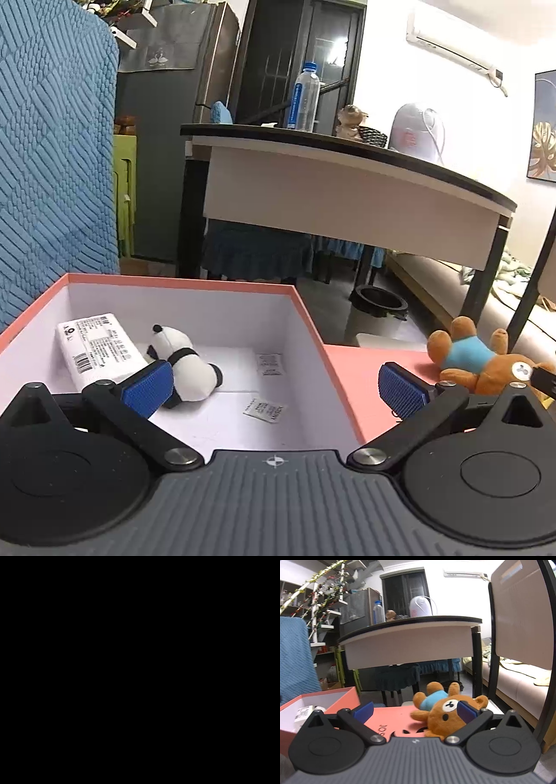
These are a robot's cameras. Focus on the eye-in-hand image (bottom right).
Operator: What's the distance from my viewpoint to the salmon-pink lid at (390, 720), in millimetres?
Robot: 355
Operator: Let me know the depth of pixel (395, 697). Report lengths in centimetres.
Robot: 173.9
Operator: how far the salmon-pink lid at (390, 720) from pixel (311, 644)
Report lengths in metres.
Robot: 1.280
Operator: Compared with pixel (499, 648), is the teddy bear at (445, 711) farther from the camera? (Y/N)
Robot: N
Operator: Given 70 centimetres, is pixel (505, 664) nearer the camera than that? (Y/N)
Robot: N
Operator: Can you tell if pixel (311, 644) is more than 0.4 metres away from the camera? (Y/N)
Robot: Y
